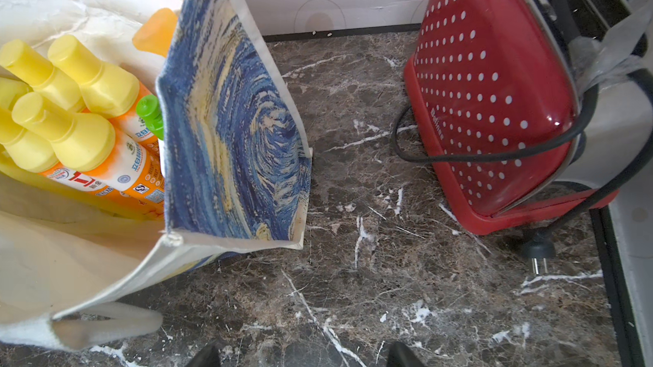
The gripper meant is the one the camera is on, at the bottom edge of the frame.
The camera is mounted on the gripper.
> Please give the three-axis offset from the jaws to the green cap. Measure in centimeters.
14.0 centimeters to the left, 6.2 centimeters up, 17.8 centimeters forward
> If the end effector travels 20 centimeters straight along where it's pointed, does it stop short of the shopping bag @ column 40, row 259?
nope
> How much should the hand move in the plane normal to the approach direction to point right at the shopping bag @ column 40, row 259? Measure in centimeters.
22.3 centimeters to the left, 4.0 centimeters down
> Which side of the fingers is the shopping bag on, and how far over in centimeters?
22.3 centimeters to the left
